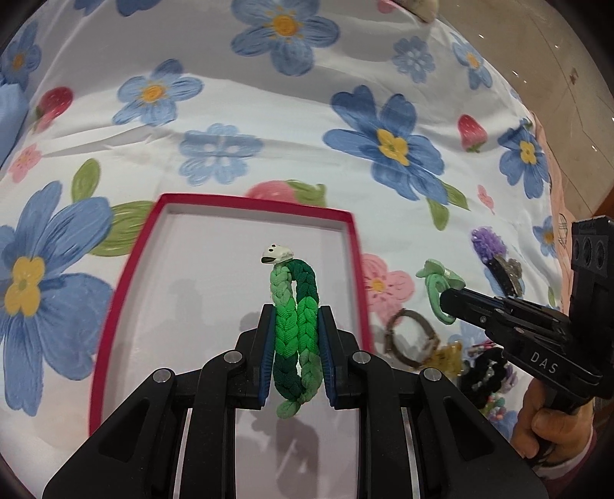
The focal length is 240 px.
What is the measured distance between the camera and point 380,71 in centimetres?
33.1

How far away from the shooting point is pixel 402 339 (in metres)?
0.209

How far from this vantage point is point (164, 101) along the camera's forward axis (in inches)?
10.20

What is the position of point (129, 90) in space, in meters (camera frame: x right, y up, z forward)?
(-0.265, 0.259, 0.238)

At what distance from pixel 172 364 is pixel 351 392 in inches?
6.04

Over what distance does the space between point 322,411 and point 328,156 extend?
31.2 cm

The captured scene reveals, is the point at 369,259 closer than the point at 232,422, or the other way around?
the point at 232,422

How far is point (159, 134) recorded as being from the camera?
0.257 meters

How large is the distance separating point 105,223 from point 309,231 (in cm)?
23.0

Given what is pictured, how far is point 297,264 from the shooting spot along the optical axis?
13.6cm

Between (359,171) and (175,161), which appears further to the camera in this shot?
(359,171)

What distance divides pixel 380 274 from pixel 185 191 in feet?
0.805

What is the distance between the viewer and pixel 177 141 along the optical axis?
267 millimetres

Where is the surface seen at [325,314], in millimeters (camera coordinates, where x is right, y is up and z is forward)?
(14, -30, 110)

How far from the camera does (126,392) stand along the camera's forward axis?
12.8cm

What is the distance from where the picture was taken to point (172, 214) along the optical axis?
233 mm

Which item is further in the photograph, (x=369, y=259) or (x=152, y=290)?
(x=369, y=259)
